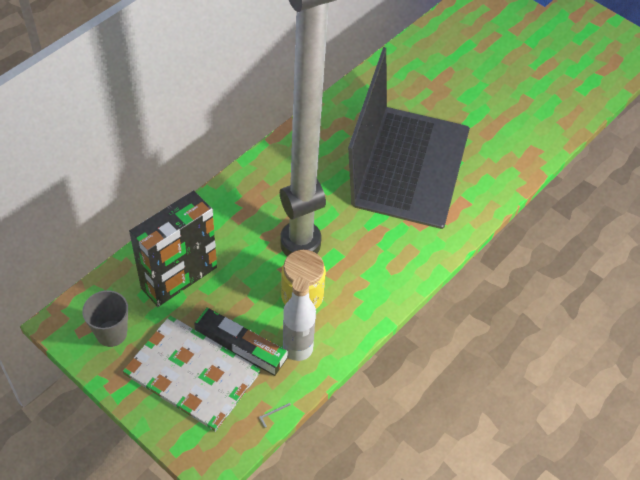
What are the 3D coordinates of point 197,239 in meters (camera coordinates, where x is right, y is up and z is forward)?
(-0.237, 0.001, 1.908)

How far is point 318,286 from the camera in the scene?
6.296ft

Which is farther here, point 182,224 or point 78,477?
point 78,477

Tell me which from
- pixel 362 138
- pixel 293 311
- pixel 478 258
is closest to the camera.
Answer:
pixel 293 311

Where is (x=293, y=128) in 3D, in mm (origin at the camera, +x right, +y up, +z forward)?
(-47, 199, 1761)

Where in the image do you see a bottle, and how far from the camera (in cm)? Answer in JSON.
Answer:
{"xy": [299, 322], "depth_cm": 180.5}

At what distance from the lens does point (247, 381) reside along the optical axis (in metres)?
1.878

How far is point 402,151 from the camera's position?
2.223 m

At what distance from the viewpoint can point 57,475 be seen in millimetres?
2405

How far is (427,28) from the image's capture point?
2476 mm

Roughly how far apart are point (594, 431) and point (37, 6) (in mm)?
2259

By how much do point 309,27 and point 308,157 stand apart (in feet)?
1.053

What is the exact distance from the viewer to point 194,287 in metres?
2.009

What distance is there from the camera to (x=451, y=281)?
9.109ft

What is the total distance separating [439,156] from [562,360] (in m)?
0.768

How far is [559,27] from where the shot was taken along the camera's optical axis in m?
2.498

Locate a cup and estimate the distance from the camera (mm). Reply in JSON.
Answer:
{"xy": [107, 315], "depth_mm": 1938}

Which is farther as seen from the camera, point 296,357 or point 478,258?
point 478,258

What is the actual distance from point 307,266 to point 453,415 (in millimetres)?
829
